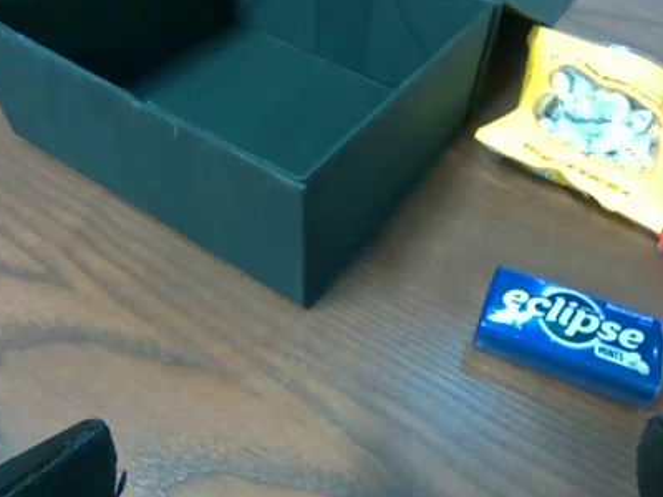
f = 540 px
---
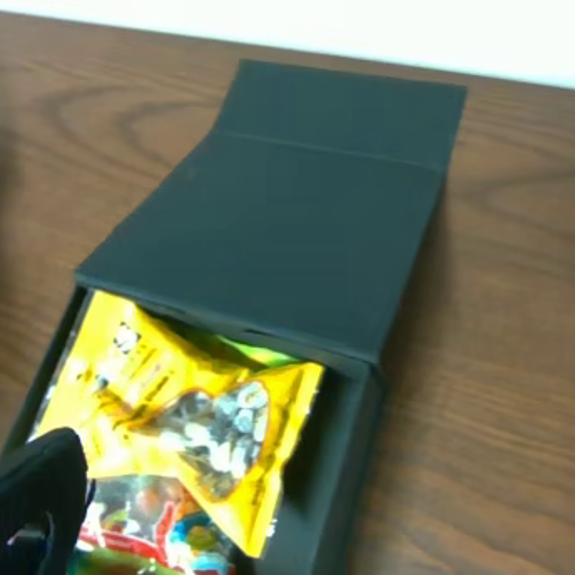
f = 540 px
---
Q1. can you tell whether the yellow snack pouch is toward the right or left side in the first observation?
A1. right

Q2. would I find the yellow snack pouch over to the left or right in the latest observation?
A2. left

